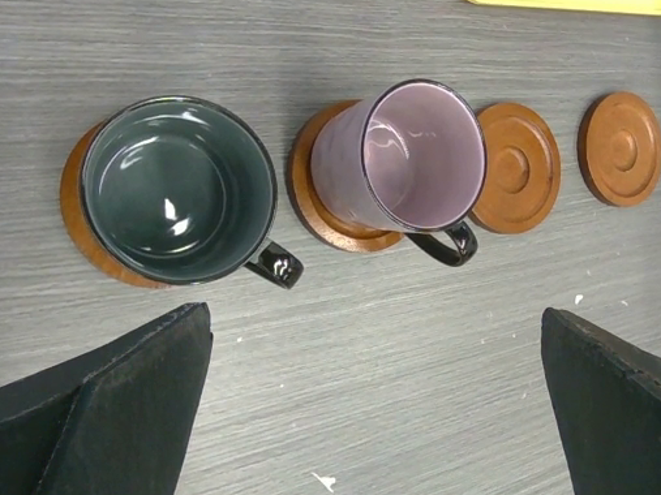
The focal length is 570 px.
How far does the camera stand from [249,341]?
1.269 ft

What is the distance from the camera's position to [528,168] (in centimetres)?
46.8

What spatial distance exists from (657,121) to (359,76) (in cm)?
32.4

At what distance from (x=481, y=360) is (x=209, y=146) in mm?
281

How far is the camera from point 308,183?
385 millimetres

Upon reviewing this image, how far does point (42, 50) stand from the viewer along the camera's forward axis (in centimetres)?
33.4

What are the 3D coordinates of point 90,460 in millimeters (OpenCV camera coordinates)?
(-38, 34, 93)

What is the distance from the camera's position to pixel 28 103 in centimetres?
33.3

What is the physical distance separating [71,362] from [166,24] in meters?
0.305

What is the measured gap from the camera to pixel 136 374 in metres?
0.108

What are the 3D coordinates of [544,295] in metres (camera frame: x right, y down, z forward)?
(0.193, 0.043, 0.490)

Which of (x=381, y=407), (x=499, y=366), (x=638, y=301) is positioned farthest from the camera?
(x=638, y=301)

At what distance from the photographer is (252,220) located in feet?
1.014

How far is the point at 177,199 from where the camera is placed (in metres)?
0.353

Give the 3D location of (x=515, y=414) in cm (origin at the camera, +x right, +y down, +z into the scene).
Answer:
(16.3, 14.7, 48.1)

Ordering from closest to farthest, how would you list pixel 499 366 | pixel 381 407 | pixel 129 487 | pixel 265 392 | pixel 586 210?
1. pixel 129 487
2. pixel 265 392
3. pixel 381 407
4. pixel 499 366
5. pixel 586 210

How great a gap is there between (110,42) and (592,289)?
445mm

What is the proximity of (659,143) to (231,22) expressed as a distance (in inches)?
16.66

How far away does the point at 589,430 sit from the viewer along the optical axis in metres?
0.109

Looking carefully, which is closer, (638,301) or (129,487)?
(129,487)

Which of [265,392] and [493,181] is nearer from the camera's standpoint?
[265,392]

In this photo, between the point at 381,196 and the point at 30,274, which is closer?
the point at 30,274

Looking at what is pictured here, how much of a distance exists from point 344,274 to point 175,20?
0.201 metres
